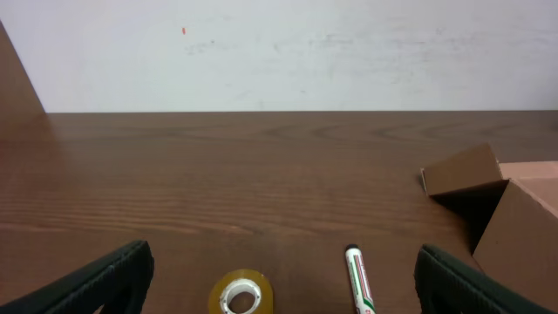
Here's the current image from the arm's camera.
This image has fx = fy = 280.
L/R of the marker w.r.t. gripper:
right
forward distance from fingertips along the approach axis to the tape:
10.7 centimetres
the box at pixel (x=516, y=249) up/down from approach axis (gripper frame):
down: 9.3 centimetres
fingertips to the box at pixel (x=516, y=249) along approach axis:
9.8 centimetres
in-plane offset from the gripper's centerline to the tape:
left: 3.4 centimetres and down: 13.7 centimetres
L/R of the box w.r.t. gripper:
right
